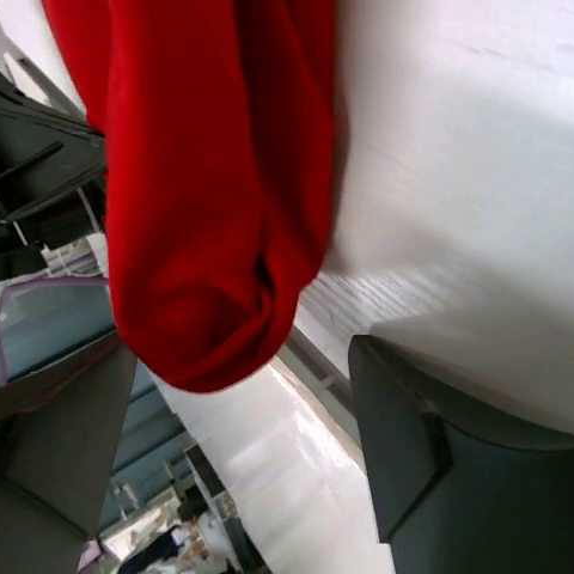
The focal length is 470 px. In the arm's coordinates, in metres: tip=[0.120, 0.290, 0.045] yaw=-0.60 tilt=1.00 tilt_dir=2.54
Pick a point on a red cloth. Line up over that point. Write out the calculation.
Red cloth: pixel (207, 92)
Going straight down, the gripper lands at: (323, 304)
Error right in the picture ≈ -0.010 m
Error up in the picture ≈ 0.079 m
Picture right, in the arm's axes = (cos(yaw), sin(yaw)) = (cos(-0.60), sin(-0.60)) = (0.825, -0.565)
Picture up, in the arm's axes = (-sin(yaw), cos(yaw)) = (0.565, 0.825)
Move = error right × picture right + error up × picture up = -0.010 × (0.825, -0.565) + 0.079 × (0.565, 0.825) = (0.036, 0.071) m
Target = tip + move = (0.120, 0.290) + (0.036, 0.071) = (0.156, 0.361) m
Distance to move = √(0.036² + 0.071²) = 0.080 m
Lined up before the move (within 0.02 m)? 0.080 ≥ 0.02, so no
